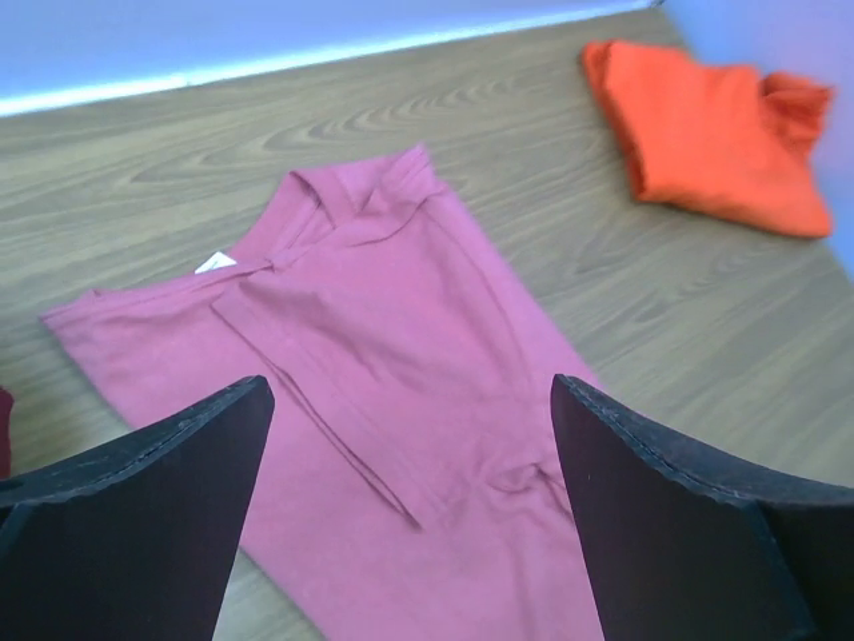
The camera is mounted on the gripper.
The gap between the jaw tips and the salmon-pink cotton t-shirt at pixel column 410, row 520 is about 201 mm.
